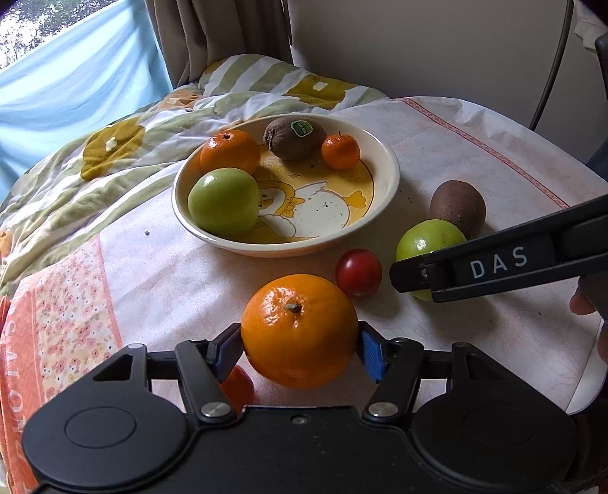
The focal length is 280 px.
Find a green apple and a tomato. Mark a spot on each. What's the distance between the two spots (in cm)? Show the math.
Green apple: pixel (224, 199), depth ≈ 18.9 cm
Tomato: pixel (360, 268), depth ≈ 17.4 cm
Offset in the image plane ≈ 10.1 cm
Depth offset = 18.9 - 17.4 = 1.5 cm
Distance = sqrt(offset in the image plane^2 + depth offset^2) = sqrt(10.1^2 + 1.5^2) = 10.2 cm
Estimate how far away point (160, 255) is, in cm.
22.7
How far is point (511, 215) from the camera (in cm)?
22.3
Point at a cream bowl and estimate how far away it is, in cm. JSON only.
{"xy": [379, 158], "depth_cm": 24.1}
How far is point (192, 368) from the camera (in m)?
0.08
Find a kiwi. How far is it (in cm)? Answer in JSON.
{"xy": [292, 138], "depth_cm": 24.6}
